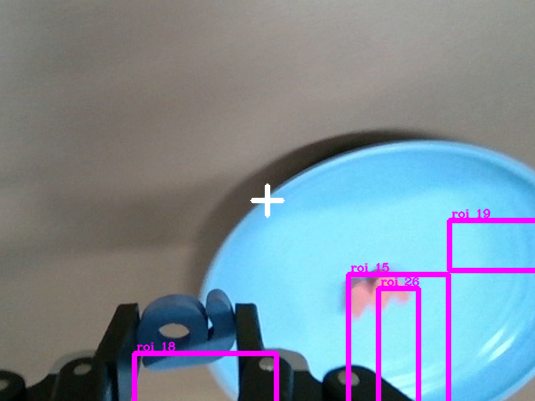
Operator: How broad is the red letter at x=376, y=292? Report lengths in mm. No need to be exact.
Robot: 22
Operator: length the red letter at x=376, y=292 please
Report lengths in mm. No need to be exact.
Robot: 32
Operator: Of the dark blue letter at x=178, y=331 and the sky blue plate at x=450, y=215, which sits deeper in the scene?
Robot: sky blue plate
